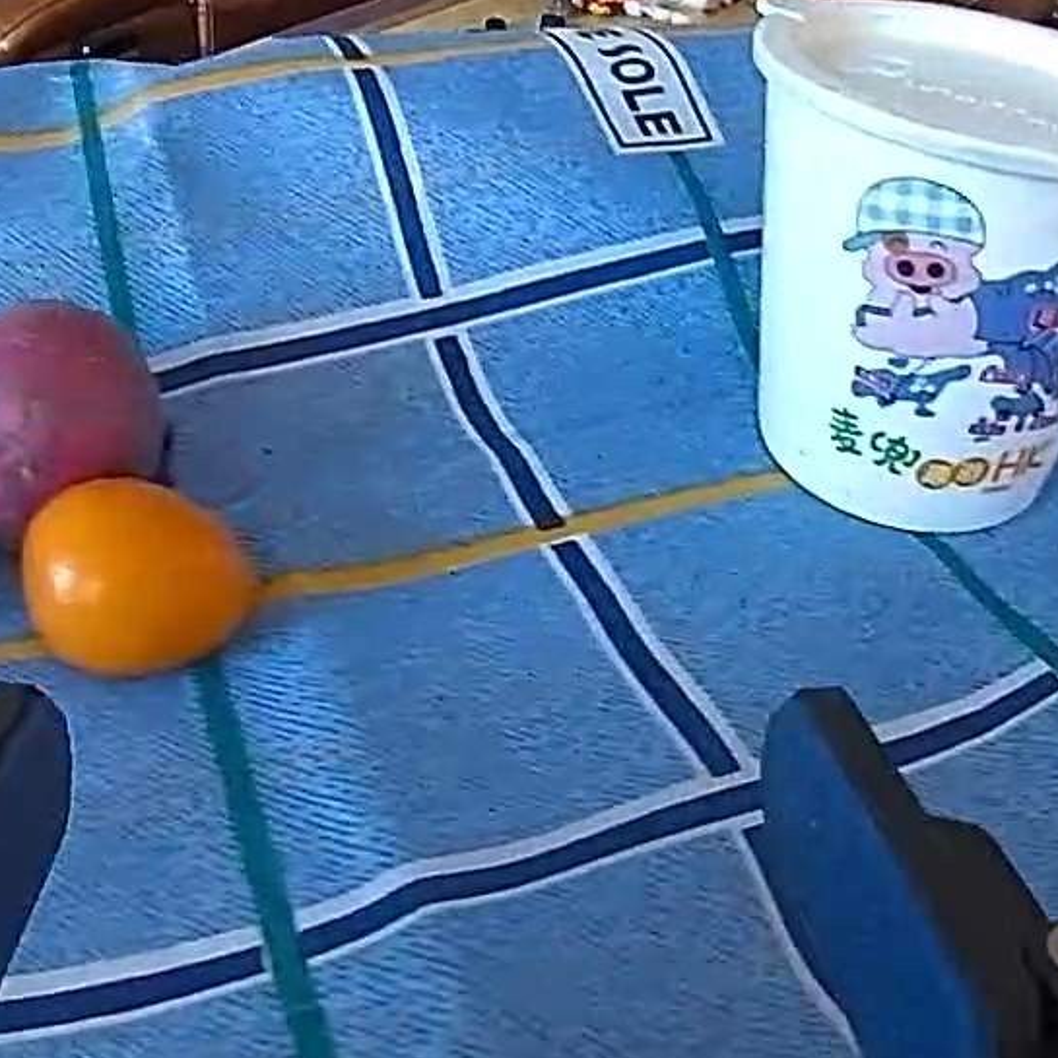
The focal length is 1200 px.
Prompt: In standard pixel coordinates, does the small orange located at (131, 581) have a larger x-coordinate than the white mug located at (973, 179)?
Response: No

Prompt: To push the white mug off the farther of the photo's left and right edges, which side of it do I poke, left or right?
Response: Right

